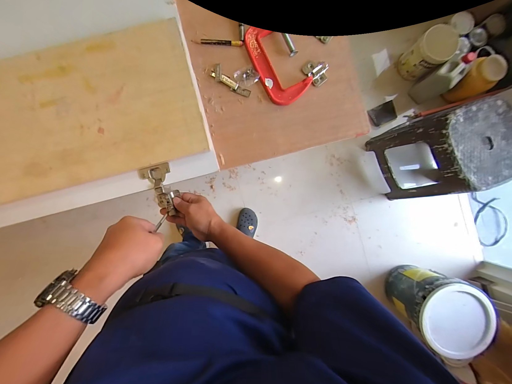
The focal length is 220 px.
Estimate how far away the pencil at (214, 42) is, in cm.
46.1
